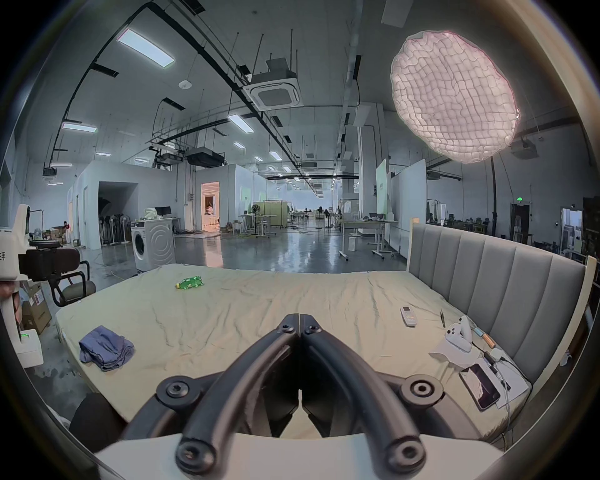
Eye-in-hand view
Comparing the spot at pixel (215, 234) with the spot at pixel (252, 332), the nearer to the camera is the spot at pixel (252, 332).
In camera coordinates, the spot at pixel (333, 121) has a depth of 6.45 metres.
By my estimate, the spot at pixel (350, 225) is 3.22 metres from the camera.
